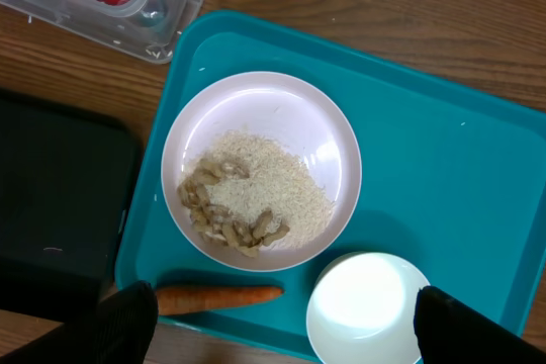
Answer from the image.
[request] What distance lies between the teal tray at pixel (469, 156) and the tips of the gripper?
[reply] 31.1cm.
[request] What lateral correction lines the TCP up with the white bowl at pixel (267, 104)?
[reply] 1.9cm left.
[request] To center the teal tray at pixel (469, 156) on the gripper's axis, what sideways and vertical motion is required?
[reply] 18.8cm right, then 5.1cm down.
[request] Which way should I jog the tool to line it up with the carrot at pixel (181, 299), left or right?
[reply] Left.
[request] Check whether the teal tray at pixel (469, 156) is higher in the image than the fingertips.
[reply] Yes.
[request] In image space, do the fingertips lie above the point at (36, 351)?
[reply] Yes.
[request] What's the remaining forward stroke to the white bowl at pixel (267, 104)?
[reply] 24.5cm.
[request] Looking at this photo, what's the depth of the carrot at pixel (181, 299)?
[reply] 30.0cm.
